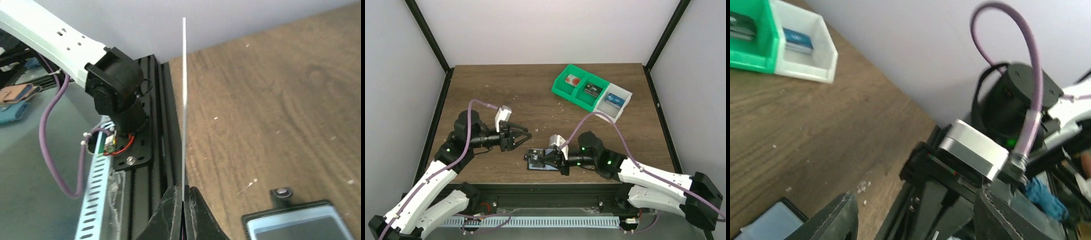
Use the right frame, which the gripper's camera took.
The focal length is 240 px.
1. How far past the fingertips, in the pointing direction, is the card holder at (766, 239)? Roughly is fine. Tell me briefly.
To be level with the card holder at (766, 239), the gripper must still advance 5 inches.
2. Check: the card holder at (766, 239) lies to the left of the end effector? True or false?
true
